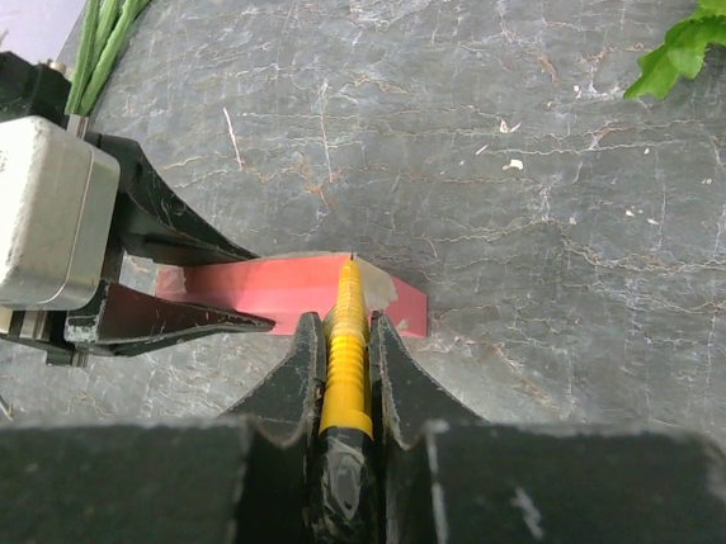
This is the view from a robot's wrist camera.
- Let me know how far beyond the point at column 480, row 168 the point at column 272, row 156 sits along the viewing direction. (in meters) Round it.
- 0.08 meters.
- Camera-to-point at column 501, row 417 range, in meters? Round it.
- 0.25 meters.
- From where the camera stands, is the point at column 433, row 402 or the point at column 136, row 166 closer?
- The point at column 433, row 402.
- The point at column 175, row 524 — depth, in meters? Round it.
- 0.03 meters.
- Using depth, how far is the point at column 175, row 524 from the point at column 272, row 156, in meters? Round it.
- 0.36 meters.
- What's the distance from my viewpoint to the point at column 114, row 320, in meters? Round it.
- 0.17 meters.
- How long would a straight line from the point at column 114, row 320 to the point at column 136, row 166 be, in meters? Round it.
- 0.06 meters.
